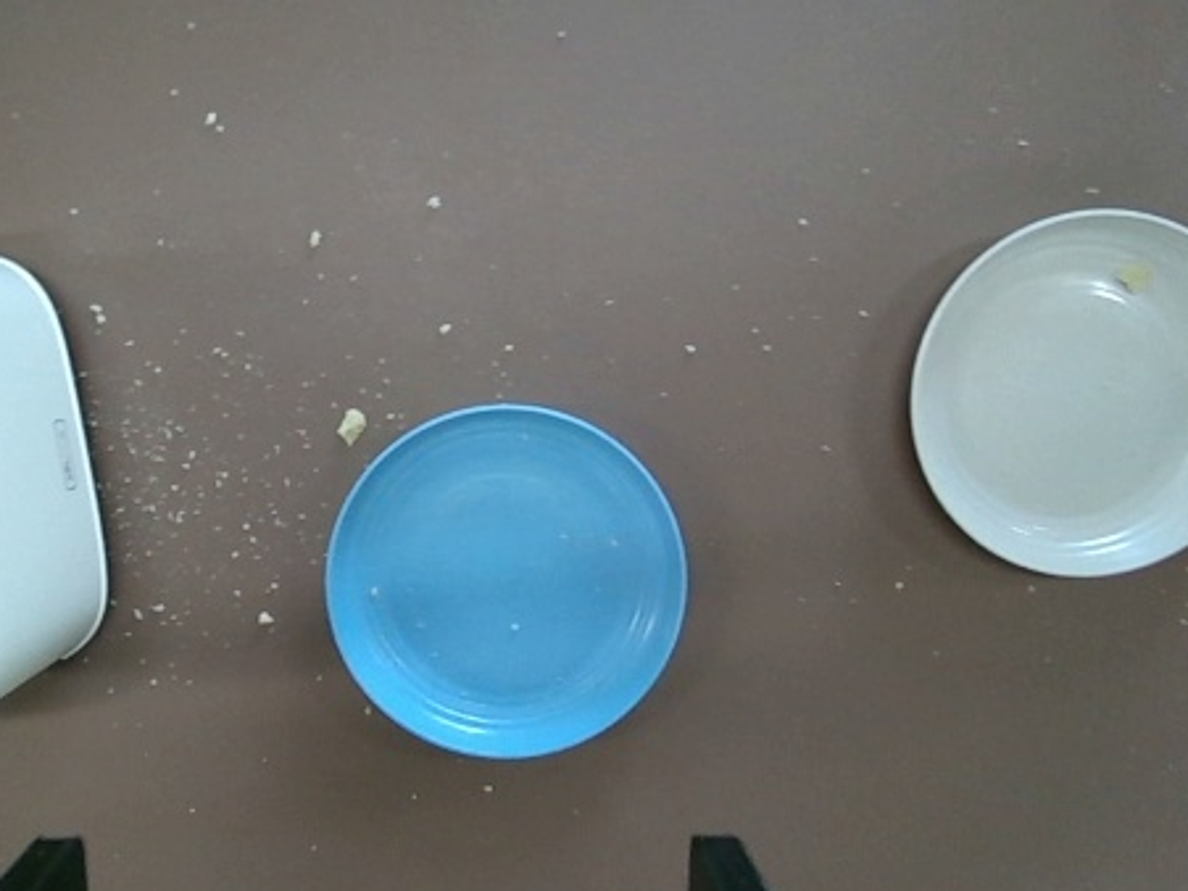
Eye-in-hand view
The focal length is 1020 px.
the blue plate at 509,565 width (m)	0.198
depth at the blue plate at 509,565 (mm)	580
